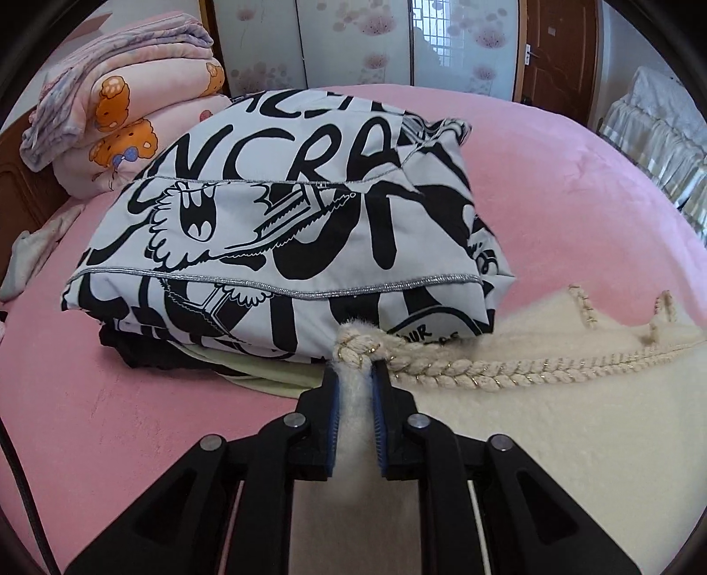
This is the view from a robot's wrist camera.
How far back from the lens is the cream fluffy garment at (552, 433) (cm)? 9.9 cm
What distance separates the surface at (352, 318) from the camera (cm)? 11.3 cm
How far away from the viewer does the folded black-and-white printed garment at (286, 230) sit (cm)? 13.6 cm
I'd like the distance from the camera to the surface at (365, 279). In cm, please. 11.4 cm
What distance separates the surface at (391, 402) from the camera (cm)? 8.5 cm
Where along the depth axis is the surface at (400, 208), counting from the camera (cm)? 12.9 cm
